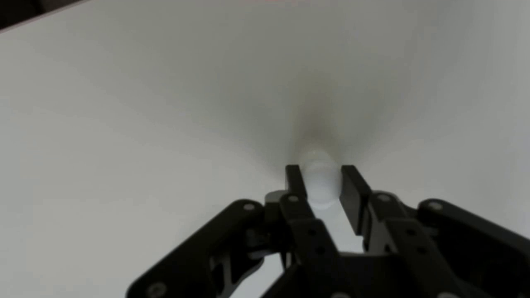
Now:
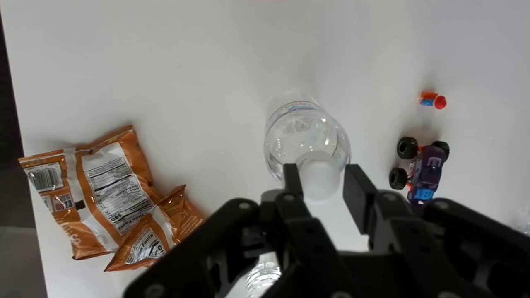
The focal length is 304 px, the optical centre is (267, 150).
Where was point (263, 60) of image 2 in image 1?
hidden
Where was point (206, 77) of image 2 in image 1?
hidden
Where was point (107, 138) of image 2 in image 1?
out of view
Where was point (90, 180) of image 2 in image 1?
out of view
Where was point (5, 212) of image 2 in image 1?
out of view
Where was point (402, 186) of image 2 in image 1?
out of view
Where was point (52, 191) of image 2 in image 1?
out of view
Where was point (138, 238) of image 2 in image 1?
out of view
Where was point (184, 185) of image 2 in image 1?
out of view
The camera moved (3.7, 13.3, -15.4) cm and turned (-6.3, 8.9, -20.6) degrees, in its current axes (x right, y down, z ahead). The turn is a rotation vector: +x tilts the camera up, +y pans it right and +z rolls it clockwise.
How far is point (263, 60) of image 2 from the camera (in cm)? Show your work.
Match in image 1: hidden, so can't triangulate
Estimated depth: about 34.0 cm
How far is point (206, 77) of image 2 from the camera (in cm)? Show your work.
Match in image 1: hidden, so can't triangulate
Estimated depth: about 34.4 cm
